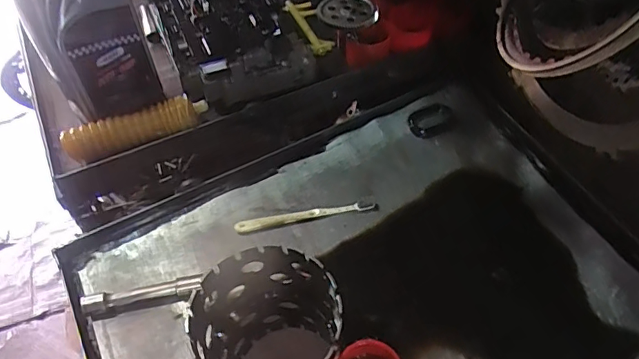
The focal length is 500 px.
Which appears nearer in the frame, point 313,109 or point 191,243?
point 191,243

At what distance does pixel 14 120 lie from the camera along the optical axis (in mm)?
2014

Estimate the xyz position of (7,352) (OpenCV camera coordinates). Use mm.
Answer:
(-917, 508, 1461)

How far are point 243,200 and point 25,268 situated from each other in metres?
1.357

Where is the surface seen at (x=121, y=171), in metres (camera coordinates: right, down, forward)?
(-0.256, -0.010, 0.643)

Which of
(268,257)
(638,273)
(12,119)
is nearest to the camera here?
(268,257)

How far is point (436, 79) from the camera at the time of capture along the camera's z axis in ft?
2.506

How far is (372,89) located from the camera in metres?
0.752

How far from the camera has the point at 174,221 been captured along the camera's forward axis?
2.113 feet

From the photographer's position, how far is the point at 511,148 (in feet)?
2.338

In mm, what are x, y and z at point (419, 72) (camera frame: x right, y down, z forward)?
(154, -166, 767)

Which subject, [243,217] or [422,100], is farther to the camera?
[422,100]

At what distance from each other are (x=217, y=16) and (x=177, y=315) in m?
0.415

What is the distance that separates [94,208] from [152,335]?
0.194 metres

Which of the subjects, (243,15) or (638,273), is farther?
(243,15)

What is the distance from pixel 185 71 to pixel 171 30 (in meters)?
0.080

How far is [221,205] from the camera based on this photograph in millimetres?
657

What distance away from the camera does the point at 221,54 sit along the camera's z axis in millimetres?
627

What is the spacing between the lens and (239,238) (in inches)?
24.61

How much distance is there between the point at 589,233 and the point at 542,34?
378 millimetres

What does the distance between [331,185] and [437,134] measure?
0.592 feet

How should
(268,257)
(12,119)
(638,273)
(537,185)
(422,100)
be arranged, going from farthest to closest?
(12,119) > (422,100) > (537,185) > (638,273) > (268,257)

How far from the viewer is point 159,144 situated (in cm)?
64.7
